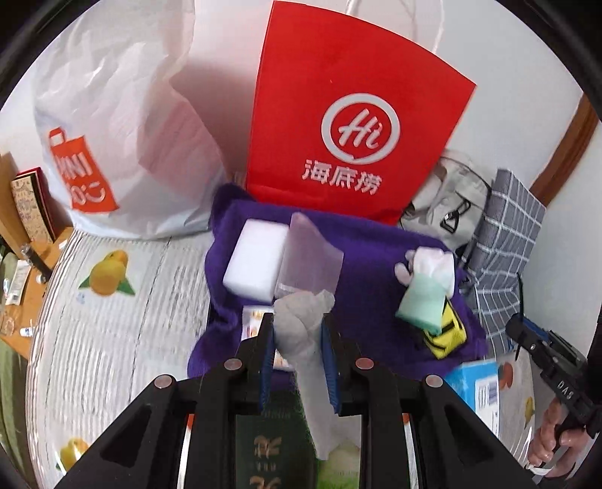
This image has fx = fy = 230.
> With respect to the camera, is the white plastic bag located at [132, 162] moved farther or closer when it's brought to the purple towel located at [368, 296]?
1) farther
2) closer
1
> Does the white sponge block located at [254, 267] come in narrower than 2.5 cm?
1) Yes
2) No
2
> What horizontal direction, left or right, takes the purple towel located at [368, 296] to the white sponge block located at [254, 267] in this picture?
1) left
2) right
1
